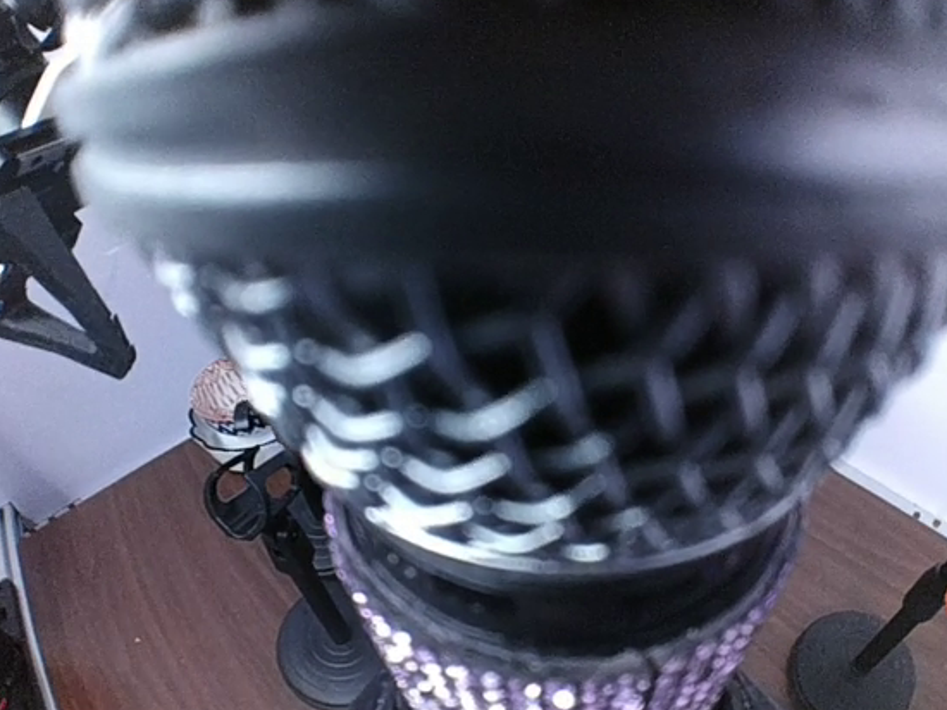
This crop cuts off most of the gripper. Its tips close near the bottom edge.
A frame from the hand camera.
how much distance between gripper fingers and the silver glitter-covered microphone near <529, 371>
Roughly 76 mm
